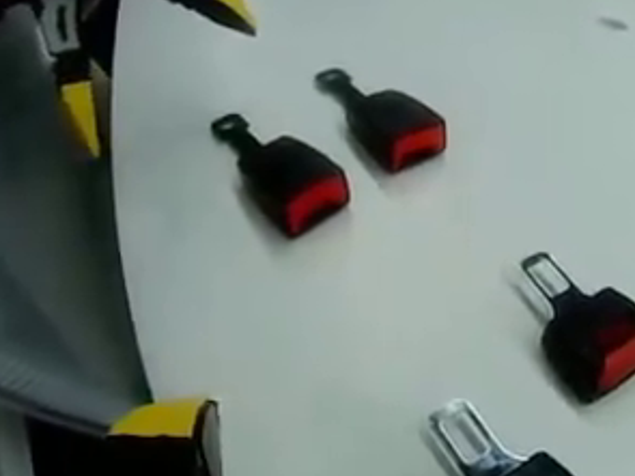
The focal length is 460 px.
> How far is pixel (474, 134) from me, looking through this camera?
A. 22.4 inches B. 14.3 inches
B.
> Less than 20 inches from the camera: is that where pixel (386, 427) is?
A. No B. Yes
B.
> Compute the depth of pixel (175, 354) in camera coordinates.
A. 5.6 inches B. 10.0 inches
B.
